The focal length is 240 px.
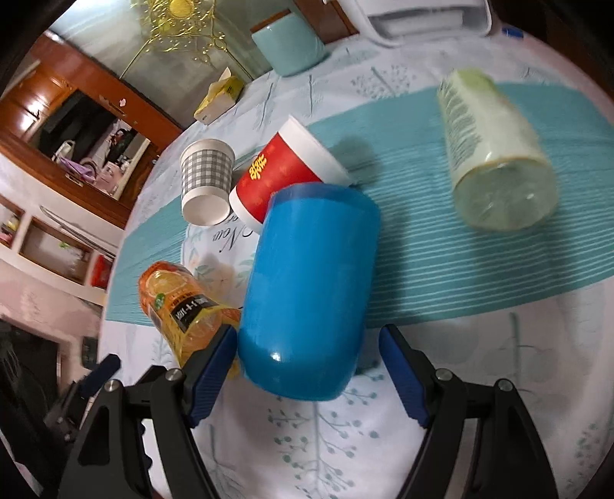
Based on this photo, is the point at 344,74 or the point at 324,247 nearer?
the point at 324,247

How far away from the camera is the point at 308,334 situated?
0.311 ft

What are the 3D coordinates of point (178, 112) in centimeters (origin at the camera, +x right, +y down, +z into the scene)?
(-41.5, -48.9, 55.1)

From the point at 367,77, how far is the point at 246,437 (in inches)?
16.20

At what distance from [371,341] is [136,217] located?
2.113 feet

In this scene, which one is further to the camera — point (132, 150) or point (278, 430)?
point (132, 150)

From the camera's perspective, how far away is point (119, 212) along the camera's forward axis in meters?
1.002

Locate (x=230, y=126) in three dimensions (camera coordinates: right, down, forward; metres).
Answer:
(-0.145, -0.258, 0.367)

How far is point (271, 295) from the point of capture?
10.4 centimetres

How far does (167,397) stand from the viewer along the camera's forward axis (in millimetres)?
61

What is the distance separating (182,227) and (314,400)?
0.987ft

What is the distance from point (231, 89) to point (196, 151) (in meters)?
0.344

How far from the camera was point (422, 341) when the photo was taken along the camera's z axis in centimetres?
11.5

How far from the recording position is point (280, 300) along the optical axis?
0.335 feet

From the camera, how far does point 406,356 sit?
3.38 inches

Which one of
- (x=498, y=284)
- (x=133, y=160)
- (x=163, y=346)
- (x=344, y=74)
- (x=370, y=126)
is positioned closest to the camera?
(x=498, y=284)

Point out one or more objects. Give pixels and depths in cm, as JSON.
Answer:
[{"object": "blue plastic cup", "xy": [307, 292], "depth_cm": 9.9}, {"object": "pale green bottle", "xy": [495, 157], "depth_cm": 6.8}]

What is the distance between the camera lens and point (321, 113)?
0.240 meters
